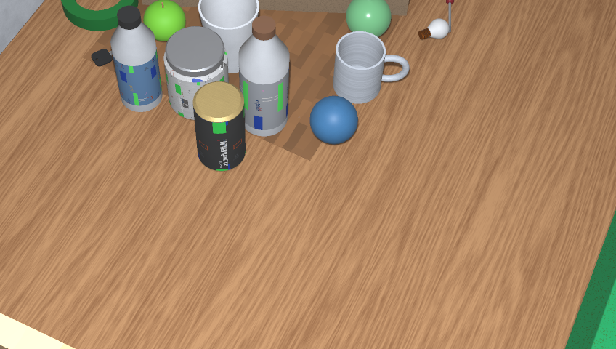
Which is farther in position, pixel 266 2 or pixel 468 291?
pixel 266 2

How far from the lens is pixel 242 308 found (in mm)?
1358

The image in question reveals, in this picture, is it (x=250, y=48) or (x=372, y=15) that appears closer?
(x=250, y=48)

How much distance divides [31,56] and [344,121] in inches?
18.82

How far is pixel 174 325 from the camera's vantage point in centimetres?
134.2

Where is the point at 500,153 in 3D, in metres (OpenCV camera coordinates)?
(0.269, -0.030, 1.501)

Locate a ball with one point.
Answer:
(333, 119)

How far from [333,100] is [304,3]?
0.225 m

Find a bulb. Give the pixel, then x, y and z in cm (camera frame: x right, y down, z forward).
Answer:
(435,30), at (18.8, -21.3, 158.8)

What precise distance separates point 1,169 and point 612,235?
1275 mm

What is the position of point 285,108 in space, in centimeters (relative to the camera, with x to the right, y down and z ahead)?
(-3.1, -9.1, 148.0)

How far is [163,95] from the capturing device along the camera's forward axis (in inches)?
60.46

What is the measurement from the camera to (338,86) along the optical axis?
1.530 m

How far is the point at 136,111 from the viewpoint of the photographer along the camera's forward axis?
151.8 centimetres

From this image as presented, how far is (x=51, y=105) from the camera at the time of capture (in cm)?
152.0

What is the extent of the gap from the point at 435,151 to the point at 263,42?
30.2 centimetres

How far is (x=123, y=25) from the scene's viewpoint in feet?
4.552

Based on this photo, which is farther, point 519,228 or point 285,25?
point 285,25

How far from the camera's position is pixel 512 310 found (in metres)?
1.369
